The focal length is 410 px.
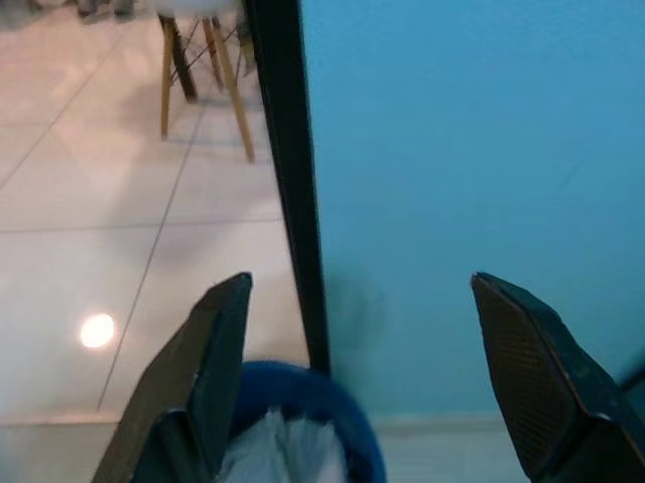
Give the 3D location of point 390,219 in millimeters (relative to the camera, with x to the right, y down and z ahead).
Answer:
(53, -13, 324)

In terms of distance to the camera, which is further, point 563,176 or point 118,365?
point 118,365

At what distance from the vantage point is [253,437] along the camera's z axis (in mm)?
570

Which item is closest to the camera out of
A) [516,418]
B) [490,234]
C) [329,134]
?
[516,418]

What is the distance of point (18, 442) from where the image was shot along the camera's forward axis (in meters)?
0.775

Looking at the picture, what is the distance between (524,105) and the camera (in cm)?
25.0

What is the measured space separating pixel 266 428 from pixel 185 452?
56.2cm

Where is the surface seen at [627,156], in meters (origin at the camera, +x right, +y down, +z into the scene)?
(0.209, -0.055, 0.280)

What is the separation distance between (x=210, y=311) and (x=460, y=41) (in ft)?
0.673

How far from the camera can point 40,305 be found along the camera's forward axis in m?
0.935

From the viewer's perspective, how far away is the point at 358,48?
0.221 meters

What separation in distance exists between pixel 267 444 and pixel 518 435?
55.2 cm

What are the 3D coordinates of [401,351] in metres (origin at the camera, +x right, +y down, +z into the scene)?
(0.094, 0.139, 0.492)

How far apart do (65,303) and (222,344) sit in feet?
3.401

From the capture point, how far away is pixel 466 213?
319mm

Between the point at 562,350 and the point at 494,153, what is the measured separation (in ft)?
0.748

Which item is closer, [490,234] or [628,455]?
[628,455]

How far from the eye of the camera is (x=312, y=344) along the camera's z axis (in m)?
0.487

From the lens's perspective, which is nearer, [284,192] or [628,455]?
[628,455]

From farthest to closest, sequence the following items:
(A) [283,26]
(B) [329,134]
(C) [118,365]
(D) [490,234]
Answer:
(C) [118,365] > (D) [490,234] > (B) [329,134] > (A) [283,26]

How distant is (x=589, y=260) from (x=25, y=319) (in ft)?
3.511

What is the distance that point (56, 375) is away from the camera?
32.84 inches

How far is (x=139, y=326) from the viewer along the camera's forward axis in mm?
891
